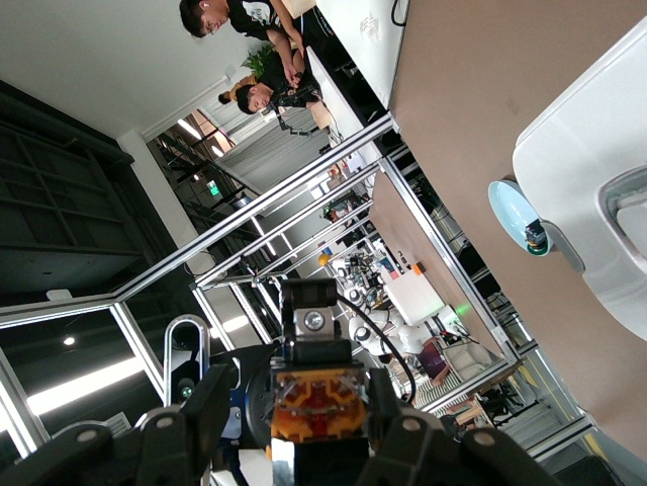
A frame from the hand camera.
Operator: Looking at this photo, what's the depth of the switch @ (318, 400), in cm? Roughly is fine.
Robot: Approximately 14 centimetres
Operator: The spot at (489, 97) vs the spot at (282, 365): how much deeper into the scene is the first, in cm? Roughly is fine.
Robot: Approximately 53 centimetres
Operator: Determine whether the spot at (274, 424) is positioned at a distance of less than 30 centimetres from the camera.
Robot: Yep
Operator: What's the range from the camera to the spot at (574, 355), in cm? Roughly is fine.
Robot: Approximately 103 centimetres
